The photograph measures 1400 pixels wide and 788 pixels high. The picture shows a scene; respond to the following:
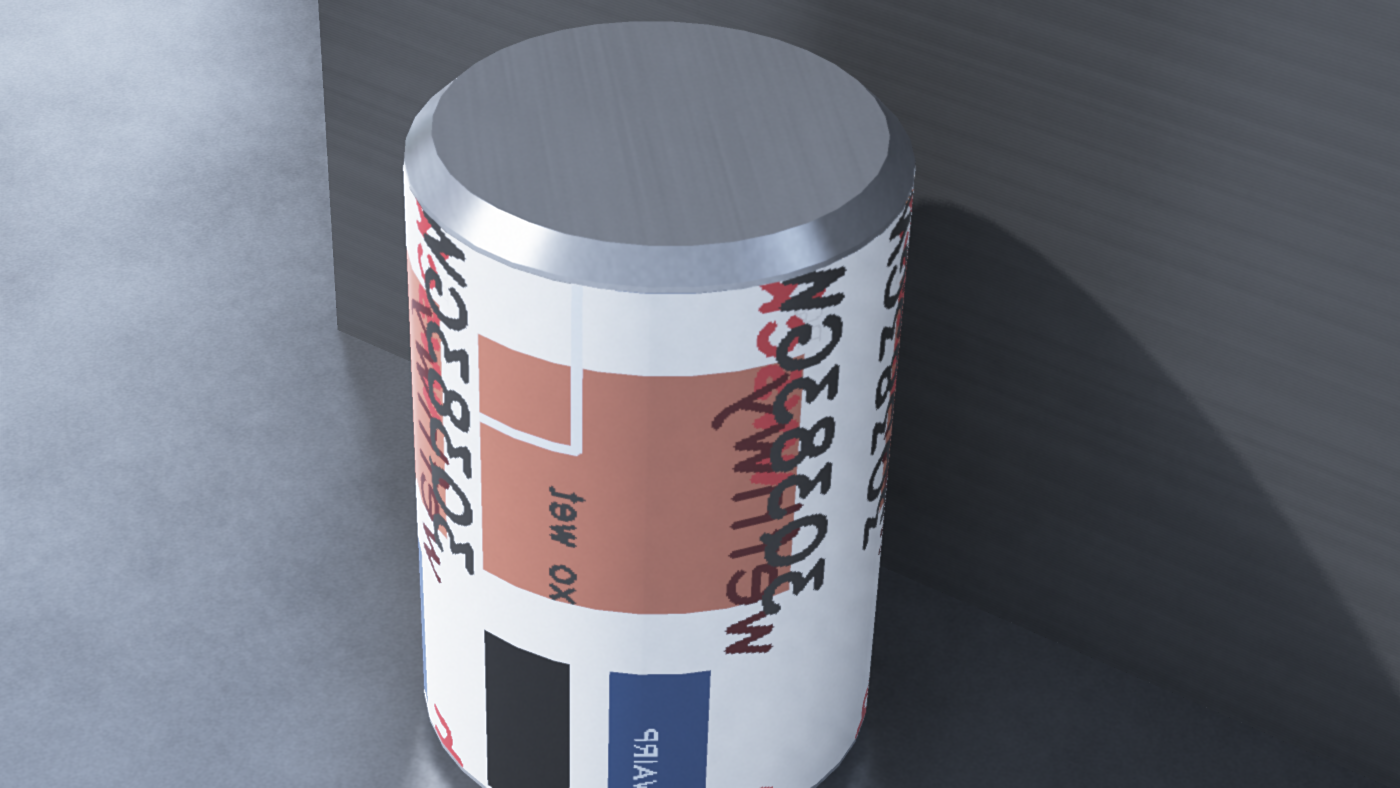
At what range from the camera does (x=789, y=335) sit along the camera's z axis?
0.355 meters

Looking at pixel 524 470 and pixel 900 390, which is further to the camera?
pixel 900 390

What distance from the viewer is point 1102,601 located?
441 millimetres

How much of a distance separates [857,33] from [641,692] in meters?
0.111

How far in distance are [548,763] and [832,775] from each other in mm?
51

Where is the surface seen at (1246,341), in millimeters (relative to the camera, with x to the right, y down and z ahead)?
(84, -8, 399)

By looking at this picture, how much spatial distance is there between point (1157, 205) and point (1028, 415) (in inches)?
1.96

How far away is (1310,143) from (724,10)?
10.3cm

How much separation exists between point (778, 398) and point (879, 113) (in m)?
0.048

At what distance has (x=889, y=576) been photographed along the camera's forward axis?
465mm

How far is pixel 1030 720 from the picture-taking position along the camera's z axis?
43.5cm

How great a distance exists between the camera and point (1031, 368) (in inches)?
16.77

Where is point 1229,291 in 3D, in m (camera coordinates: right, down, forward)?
(0.081, -0.016, 0.397)

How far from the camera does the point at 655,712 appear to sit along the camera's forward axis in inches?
15.30

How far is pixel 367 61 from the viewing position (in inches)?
19.00

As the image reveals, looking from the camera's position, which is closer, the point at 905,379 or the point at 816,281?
the point at 816,281

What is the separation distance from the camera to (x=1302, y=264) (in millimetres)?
387

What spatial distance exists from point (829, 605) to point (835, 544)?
0.012m

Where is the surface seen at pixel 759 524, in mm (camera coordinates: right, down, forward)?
(9, 19, 373)

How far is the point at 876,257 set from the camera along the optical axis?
361mm

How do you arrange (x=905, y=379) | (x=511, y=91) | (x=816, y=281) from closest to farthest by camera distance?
(x=816, y=281)
(x=511, y=91)
(x=905, y=379)

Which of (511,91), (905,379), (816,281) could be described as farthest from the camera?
(905,379)

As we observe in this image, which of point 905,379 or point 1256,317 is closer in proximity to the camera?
point 1256,317
